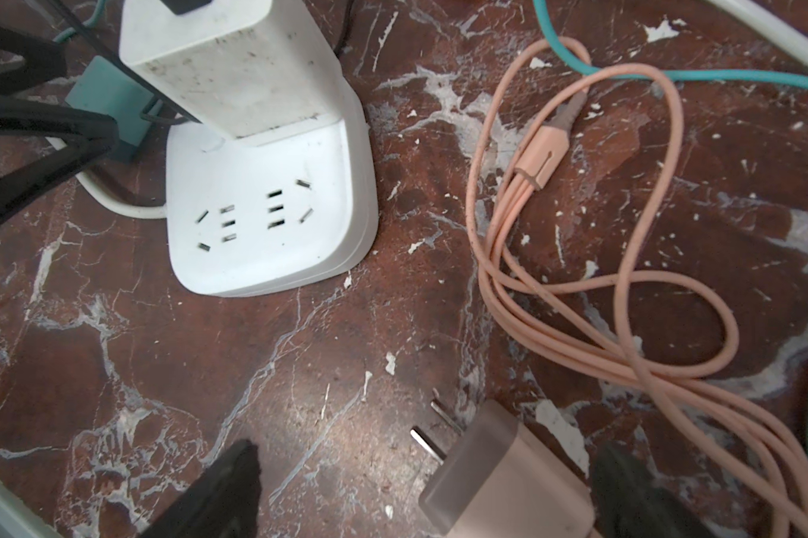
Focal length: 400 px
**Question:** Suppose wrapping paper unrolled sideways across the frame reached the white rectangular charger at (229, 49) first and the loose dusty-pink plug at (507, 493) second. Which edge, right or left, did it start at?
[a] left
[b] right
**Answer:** [a] left

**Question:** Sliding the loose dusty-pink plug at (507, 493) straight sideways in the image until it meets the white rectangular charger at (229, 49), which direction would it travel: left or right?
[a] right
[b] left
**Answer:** [b] left

